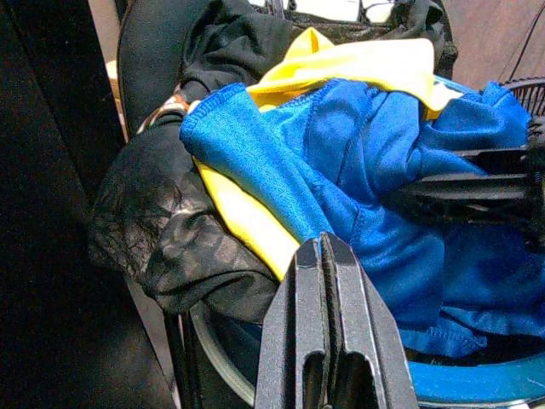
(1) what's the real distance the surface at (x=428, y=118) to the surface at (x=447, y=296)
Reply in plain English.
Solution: The surface at (x=428, y=118) and the surface at (x=447, y=296) are 107 mm apart.
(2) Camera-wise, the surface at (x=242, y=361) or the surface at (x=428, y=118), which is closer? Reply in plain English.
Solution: Of the surface at (x=242, y=361) and the surface at (x=428, y=118), the one in front from the camera's view is the surface at (x=428, y=118).
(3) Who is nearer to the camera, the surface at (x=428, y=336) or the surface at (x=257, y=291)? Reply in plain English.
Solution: Comparing how far the surface at (x=428, y=336) and the surface at (x=257, y=291) are from the camera, the nearer is the surface at (x=257, y=291).
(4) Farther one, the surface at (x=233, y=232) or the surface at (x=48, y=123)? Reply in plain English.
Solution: Comparing how far the surface at (x=233, y=232) and the surface at (x=48, y=123) are from the camera, the farther is the surface at (x=48, y=123).
